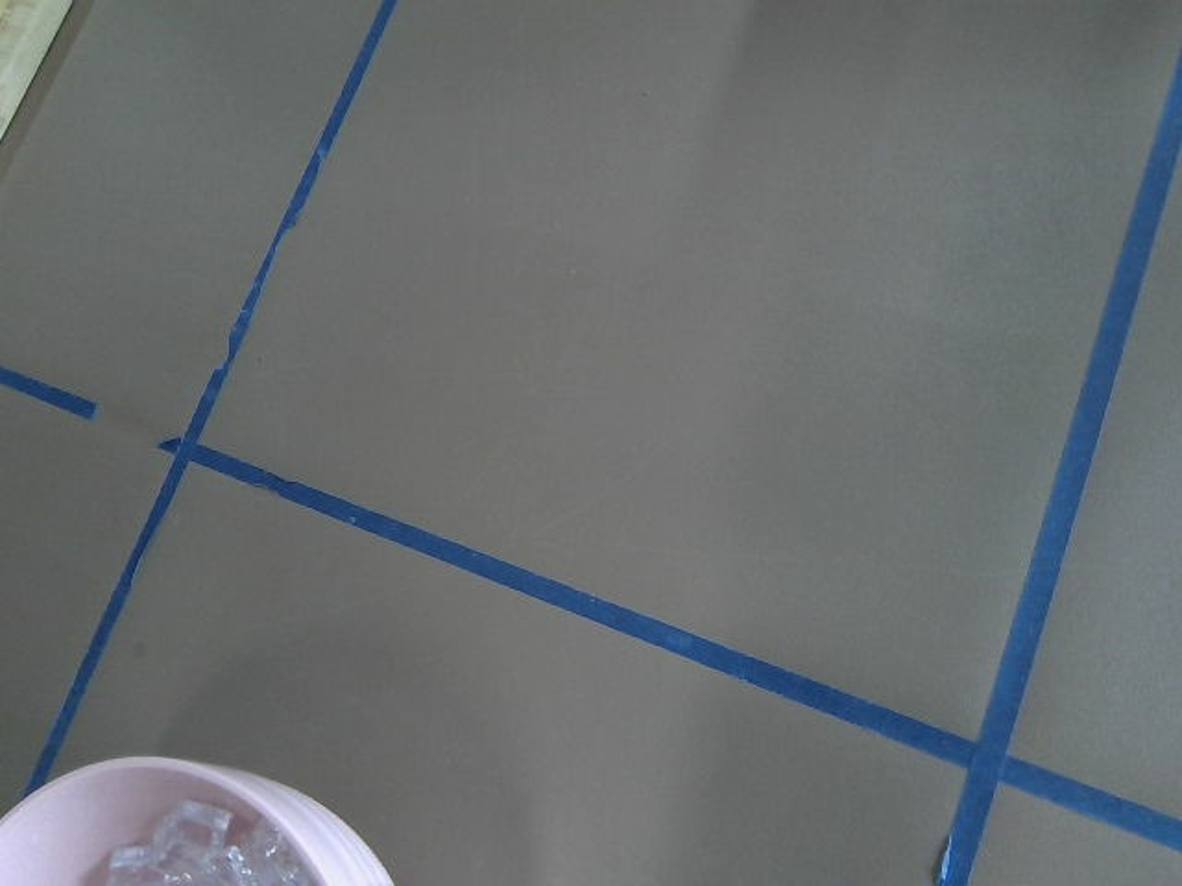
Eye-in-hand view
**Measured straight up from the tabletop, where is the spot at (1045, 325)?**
It's 0.0 cm up.

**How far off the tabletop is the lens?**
The camera is at 35.6 cm.

